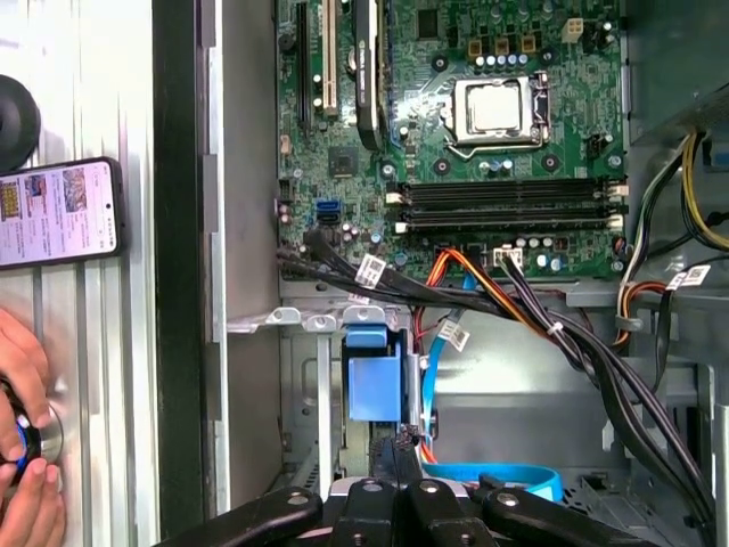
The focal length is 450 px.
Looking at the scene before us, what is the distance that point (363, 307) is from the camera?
18.8cm

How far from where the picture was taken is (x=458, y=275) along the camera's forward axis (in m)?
0.317

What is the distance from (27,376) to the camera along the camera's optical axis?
35.2cm

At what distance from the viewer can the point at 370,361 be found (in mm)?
188

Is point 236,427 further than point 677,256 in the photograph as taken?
No

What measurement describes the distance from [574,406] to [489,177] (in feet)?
0.590

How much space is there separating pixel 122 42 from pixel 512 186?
0.336 meters

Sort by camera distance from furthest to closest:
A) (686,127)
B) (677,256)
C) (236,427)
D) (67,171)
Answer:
(67,171), (677,256), (686,127), (236,427)

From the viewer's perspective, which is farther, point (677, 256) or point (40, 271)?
point (40, 271)

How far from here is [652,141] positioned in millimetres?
312

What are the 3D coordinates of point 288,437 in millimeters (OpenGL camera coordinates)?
(-57, -121, -346)

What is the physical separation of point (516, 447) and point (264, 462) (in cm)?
18.4

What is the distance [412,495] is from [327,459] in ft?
0.277

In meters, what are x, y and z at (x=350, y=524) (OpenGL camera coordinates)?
(-0.003, -0.053, -0.097)

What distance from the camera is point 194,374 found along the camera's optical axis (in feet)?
0.586

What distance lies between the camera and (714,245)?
27.4 centimetres

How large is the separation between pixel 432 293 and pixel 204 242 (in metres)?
0.130

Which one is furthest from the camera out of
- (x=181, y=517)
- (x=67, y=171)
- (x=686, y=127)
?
(x=67, y=171)

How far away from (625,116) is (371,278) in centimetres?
22.4

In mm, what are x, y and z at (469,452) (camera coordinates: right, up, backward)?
(81, -130, -339)

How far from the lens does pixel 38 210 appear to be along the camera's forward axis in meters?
0.365

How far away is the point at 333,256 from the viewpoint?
270mm
